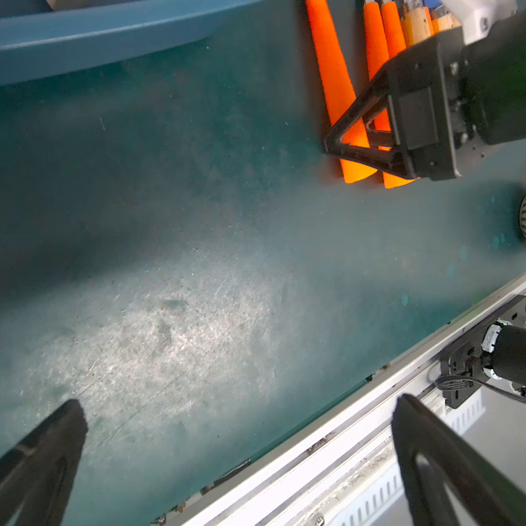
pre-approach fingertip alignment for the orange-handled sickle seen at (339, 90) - right 3.4 inches, up 3.7 inches
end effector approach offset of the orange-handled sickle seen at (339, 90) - 7.8 inches
